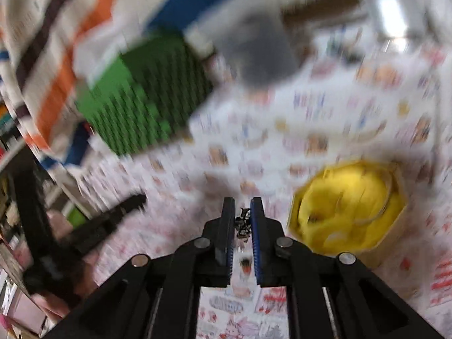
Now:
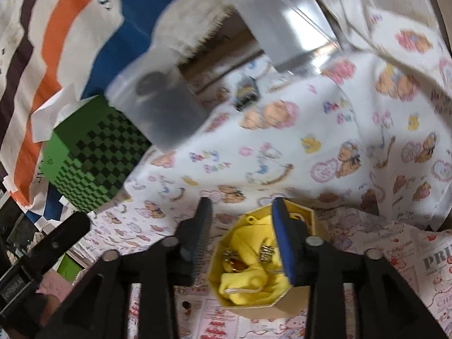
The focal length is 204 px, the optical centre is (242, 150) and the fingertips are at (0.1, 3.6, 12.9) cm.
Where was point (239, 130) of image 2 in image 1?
[352, 82]
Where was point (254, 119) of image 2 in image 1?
[368, 75]
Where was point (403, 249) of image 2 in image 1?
out of view
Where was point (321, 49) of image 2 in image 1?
[412, 32]
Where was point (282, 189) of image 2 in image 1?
[367, 146]
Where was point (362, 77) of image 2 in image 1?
[448, 66]
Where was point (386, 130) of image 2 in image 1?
out of view
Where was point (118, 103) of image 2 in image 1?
[216, 33]
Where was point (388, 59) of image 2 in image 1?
out of view
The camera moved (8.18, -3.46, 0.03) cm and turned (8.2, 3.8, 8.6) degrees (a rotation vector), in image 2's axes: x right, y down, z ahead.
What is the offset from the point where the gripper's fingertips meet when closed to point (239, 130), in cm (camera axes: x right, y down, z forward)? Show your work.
In image 1: (352, 82)
Lens distortion: too large to triangulate
Depth ≈ 17.1 cm
Right of the camera = (x − centre x) × depth / focal length = (239 − 242) × 17.1 / 204 = -0.3 cm
Down from the camera = (y − centre y) × depth / focal length = (130 − 150) × 17.1 / 204 = -1.7 cm
From the fingertips = (right, down, depth) − fingertips = (-0.3, -1.7, 17.1) − (0.1, 3.6, 12.9) = (-0.4, -5.3, 4.2) cm
Between the fingers? no
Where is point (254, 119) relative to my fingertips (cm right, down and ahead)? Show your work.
In image 1: (368, 75)
Lens distortion: too large to triangulate
Depth ≈ 16.4 cm
Right of the camera = (x − centre x) × depth / focal length = (254 − 242) × 16.4 / 204 = 1.0 cm
Down from the camera = (y − centre y) × depth / focal length = (119 − 150) × 16.4 / 204 = -2.5 cm
From the fingertips = (right, down, depth) − fingertips = (1.0, -2.5, 16.4) − (0.1, 3.6, 12.9) = (0.9, -6.1, 3.5) cm
Between the fingers? no
